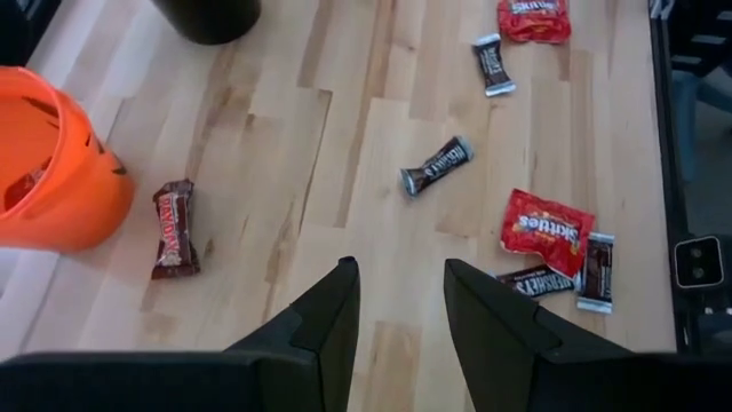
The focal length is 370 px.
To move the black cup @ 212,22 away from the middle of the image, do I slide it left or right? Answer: Left.
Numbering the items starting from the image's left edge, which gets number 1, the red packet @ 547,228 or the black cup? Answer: The black cup.
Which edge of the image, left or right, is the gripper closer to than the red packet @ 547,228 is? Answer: Left.
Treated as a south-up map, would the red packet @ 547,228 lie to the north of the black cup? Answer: Yes.
